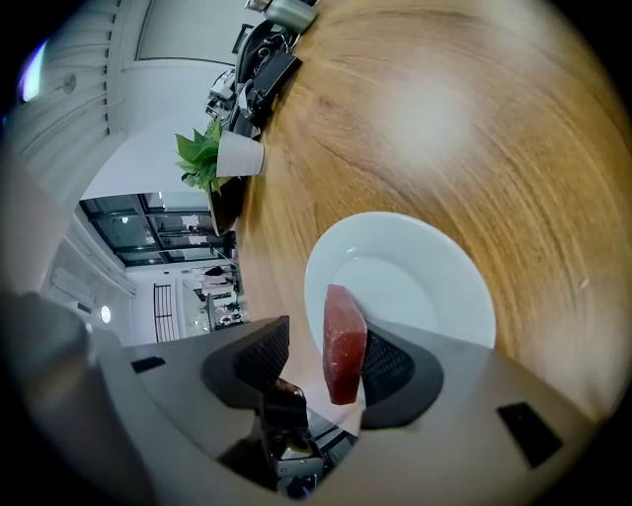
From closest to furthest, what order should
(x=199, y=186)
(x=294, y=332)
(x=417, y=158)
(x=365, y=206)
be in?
(x=417, y=158), (x=365, y=206), (x=294, y=332), (x=199, y=186)

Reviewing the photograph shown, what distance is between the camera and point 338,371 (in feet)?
0.226

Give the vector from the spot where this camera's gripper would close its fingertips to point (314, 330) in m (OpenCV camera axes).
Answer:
(0.001, 0.034, 0.042)

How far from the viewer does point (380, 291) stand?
93mm

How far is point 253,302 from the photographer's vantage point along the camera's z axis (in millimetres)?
491

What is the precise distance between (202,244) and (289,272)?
15.555 ft

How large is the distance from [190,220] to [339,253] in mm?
4334

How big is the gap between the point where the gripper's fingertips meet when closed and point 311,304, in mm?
46

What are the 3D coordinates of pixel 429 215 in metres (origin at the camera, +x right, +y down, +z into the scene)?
(0.059, -0.018, 0.070)

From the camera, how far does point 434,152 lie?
0.062m

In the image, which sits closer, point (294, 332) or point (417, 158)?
point (417, 158)

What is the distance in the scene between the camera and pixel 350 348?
0.068 meters

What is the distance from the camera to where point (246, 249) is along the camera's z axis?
19.80 inches

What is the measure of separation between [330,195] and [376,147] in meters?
0.057

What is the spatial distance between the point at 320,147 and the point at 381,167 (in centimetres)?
8.2

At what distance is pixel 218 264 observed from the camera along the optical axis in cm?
457.8

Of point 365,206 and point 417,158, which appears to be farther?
point 365,206

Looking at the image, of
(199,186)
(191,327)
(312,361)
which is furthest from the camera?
(191,327)

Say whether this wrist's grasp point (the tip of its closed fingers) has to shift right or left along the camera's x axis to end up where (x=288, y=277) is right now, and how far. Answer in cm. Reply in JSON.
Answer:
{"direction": "left", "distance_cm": 3.9}

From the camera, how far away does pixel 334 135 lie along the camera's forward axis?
12.1 cm

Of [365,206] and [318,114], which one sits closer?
[365,206]

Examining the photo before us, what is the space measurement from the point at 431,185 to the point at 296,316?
0.713 feet

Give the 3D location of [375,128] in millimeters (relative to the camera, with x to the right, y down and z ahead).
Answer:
(40, -87, 87)

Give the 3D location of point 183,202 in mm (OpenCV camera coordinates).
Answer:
(-3108, -1074, 2626)

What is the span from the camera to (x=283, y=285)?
238mm

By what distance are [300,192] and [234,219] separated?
0.552m

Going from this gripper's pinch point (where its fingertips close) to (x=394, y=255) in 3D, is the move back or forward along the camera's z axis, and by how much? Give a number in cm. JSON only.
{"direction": "back", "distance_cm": 2.6}
